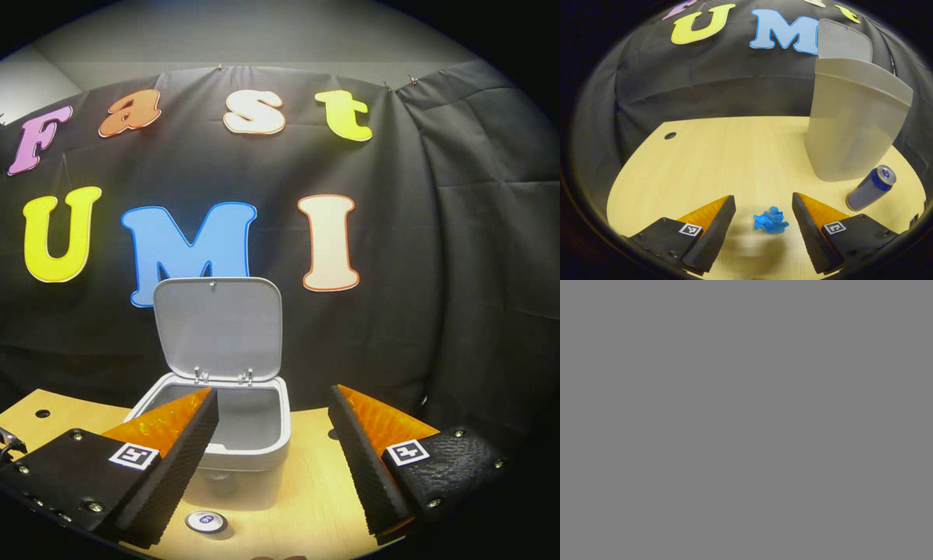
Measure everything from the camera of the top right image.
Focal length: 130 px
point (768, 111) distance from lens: 65 cm.
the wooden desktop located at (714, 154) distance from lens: 35 cm.
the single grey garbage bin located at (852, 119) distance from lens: 14 cm.
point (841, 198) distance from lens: 19 cm.
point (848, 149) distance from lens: 17 cm.
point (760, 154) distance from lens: 34 cm.
